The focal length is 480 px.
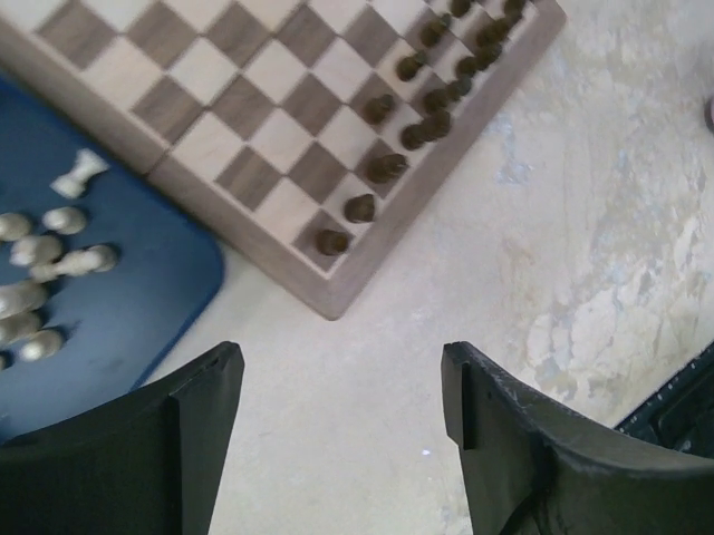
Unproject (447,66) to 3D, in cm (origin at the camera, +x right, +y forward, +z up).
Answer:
(6.3, 32.8, 13.8)

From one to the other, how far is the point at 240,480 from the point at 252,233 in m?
0.17

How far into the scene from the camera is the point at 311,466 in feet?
1.12

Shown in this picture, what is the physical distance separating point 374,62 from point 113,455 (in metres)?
0.29

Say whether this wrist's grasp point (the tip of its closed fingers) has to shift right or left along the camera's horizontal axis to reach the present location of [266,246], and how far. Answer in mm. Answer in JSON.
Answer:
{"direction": "left", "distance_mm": 53}

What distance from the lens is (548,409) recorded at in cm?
9.0

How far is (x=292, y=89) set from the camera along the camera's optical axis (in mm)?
298

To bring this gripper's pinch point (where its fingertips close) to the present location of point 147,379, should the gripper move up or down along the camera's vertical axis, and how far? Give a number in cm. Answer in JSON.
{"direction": "down", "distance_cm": 4.4}

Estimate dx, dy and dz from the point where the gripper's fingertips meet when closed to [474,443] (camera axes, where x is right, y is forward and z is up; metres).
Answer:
(0.032, -0.031, -0.017)

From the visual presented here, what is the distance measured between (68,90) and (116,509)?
0.26 meters

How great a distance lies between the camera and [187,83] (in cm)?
28.1

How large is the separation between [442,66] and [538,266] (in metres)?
0.17

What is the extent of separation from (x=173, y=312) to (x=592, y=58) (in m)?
0.38

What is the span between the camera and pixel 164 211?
0.30 meters

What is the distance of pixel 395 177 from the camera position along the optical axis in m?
0.32

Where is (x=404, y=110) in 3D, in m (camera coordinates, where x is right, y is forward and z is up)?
(0.032, 0.320, 0.105)

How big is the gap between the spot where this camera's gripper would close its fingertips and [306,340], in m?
0.19

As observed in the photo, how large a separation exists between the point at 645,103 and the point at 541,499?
44.4cm

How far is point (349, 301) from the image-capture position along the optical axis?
1.041ft

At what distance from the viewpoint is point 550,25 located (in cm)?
35.1

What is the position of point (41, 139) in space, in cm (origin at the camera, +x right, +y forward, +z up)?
(-18.2, 28.2, 7.4)

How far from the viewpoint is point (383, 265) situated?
34.8 centimetres

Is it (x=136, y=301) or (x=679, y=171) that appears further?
(x=679, y=171)

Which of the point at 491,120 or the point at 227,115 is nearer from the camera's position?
the point at 227,115

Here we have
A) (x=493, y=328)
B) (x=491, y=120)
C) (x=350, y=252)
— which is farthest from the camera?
(x=493, y=328)

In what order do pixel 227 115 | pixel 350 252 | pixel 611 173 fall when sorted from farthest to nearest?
pixel 611 173
pixel 350 252
pixel 227 115

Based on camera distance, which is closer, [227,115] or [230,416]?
[230,416]
